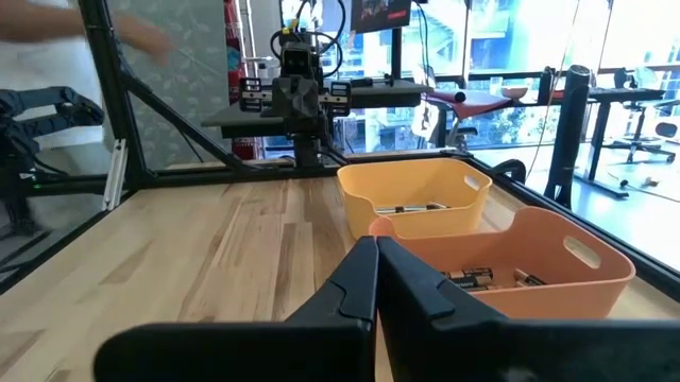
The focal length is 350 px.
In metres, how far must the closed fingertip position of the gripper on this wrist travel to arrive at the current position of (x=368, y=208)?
0.32

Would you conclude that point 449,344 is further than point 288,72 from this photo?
No

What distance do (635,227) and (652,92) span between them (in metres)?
1.07

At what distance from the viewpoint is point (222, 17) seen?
6.628ft

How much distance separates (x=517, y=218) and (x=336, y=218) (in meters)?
0.27

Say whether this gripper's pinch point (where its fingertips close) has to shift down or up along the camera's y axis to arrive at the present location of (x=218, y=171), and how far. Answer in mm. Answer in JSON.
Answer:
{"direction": "up", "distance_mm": 63}

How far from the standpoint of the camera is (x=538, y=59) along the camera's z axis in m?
3.56

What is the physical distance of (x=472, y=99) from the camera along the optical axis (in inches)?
93.49

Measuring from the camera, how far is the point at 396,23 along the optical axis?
110.6 cm

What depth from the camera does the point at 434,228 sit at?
444 mm

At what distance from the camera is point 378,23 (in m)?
1.22

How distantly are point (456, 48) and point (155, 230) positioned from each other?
367.2cm

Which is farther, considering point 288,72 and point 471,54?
point 471,54

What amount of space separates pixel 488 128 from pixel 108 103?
3486mm

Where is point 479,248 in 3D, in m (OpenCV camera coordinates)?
(0.151, 0.065, 0.389)

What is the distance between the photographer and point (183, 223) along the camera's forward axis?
560 mm

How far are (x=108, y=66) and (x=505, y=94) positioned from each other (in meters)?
2.43

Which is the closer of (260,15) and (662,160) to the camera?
(260,15)

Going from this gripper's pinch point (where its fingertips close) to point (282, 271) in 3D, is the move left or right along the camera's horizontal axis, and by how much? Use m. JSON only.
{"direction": "left", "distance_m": 0.089}

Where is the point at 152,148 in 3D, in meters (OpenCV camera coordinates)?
(-1.250, -0.280, 2.211)

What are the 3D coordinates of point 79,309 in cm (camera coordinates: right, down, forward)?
(-28.5, 12.6, 36.4)

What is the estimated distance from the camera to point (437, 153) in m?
0.85

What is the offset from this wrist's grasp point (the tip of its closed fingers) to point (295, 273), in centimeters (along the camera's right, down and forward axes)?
(-7.1, 8.1, 30.8)

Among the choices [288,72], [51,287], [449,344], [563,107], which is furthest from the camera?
[563,107]

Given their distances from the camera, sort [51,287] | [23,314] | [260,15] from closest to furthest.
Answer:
[23,314], [51,287], [260,15]

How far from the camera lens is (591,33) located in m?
3.43

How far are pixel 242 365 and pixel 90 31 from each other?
0.79 m
